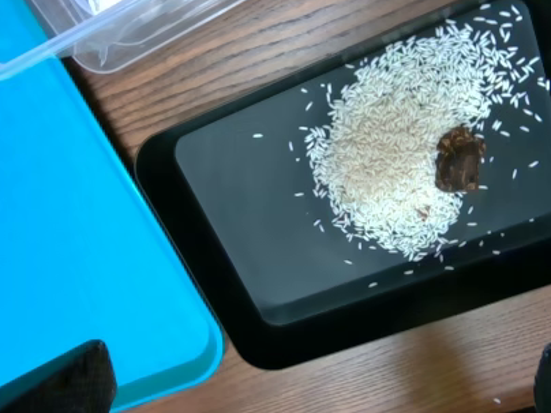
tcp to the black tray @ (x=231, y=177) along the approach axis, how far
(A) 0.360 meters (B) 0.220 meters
(B)
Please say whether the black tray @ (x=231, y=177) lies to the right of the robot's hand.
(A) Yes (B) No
(B)
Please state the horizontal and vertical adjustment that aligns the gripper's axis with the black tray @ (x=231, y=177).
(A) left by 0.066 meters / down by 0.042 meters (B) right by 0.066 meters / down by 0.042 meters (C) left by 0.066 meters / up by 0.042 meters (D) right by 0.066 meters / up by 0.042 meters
(A)
